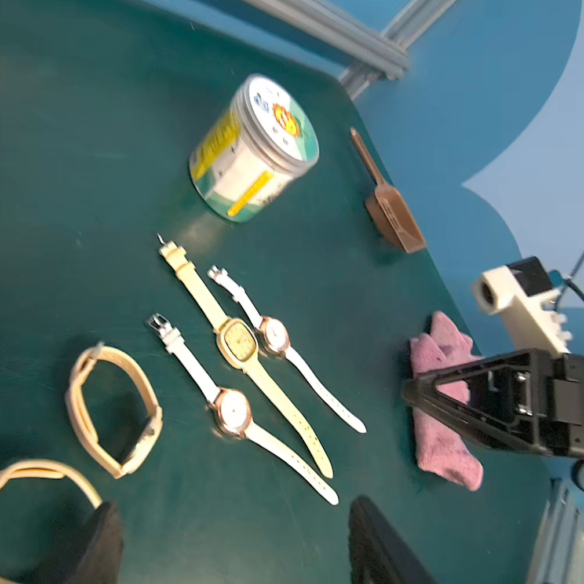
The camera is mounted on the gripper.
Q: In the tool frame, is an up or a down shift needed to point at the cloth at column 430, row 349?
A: Down.
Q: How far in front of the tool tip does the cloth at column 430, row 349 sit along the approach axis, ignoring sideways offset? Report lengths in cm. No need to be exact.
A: 31 centimeters.
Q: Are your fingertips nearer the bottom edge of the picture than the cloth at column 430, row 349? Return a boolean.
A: True.
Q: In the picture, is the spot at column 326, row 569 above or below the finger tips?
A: Below.
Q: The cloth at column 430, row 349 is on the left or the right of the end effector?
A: Right.
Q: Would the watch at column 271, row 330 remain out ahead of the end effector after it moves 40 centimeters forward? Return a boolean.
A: False
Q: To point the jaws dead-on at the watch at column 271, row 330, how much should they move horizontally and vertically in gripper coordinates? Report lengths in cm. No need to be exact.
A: 3 centimeters right, then 9 centimeters down.
